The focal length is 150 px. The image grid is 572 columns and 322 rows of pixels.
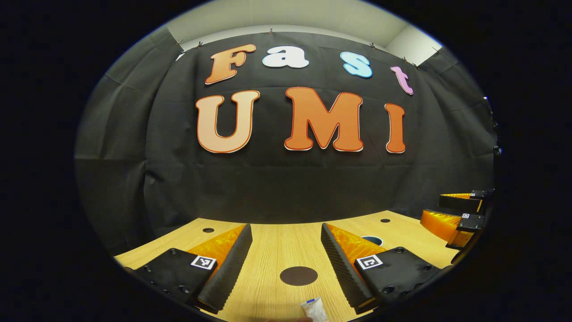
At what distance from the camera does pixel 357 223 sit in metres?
0.518

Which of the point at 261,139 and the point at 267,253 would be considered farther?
the point at 261,139

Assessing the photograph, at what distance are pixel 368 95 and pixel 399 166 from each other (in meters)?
0.452

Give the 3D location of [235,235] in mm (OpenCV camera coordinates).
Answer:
(-45, 72, 107)

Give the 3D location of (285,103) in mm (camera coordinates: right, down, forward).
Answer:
(-3, -290, 542)

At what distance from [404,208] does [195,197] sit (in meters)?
1.155

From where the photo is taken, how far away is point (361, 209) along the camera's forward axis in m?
0.621

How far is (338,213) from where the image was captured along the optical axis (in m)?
0.622

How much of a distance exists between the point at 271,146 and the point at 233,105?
0.268m

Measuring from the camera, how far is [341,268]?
0.066 m

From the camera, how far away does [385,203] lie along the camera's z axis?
0.622 meters

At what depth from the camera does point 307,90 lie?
53.7cm

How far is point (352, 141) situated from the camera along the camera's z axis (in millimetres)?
576

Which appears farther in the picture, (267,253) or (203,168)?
(203,168)

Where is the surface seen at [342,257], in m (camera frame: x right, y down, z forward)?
(0.038, 0.071, 0.072)

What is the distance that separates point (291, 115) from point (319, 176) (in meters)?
0.314

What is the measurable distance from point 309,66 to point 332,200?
733 millimetres

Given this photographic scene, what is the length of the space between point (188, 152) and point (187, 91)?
363 mm

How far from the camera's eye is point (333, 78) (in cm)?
53.7

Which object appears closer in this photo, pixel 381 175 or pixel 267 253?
pixel 267 253

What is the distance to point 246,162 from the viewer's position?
0.571 m
